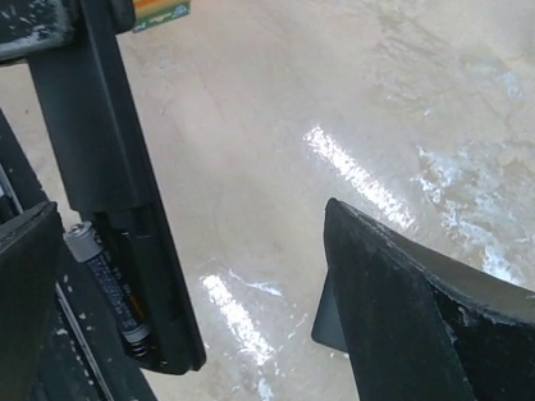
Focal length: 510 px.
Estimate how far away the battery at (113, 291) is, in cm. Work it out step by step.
True size ~ 4.4 cm
Edge pixels: (74, 226), (145, 343)
Size in the image = sqrt((145 - 74)**2 + (343 - 226)**2) = 137 px
Depth = focal length * true size / size in the image = 510 * 4.4 / 137 = 16.4 cm
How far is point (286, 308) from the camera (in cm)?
36.0
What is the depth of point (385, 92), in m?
0.387
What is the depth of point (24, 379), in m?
0.116
